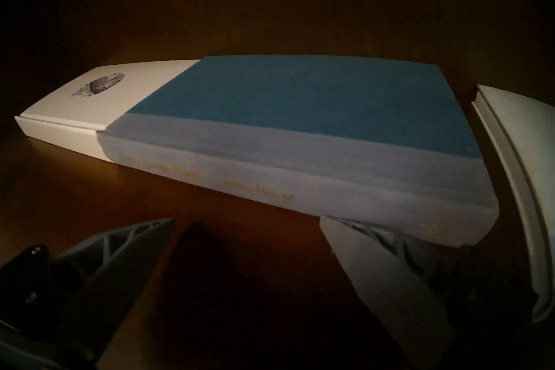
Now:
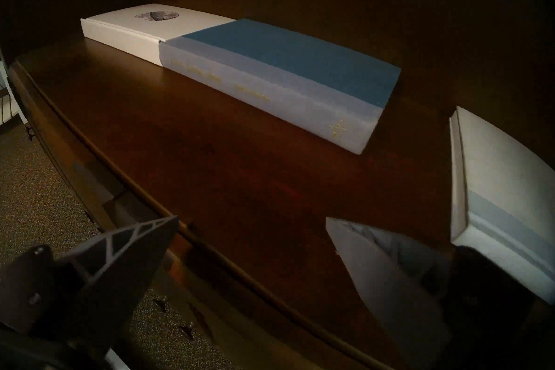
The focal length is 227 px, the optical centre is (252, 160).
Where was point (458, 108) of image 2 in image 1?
[480, 87]
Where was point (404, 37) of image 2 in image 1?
[382, 16]
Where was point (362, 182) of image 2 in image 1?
hidden
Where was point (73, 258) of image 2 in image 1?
on the gripper
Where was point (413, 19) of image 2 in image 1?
out of view
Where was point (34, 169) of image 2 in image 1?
hidden
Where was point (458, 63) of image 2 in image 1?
[461, 29]
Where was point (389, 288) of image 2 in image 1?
on the gripper
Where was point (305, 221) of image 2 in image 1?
out of view
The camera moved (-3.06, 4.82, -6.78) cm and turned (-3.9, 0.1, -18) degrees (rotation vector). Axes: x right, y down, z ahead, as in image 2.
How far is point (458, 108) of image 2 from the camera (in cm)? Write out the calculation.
In image 1: (480, 87)
Lens distortion: too large to triangulate
Depth ≈ 22.0 cm
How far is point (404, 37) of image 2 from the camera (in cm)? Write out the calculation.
In image 1: (382, 16)
Lens distortion: too large to triangulate
Depth ≈ 23.0 cm
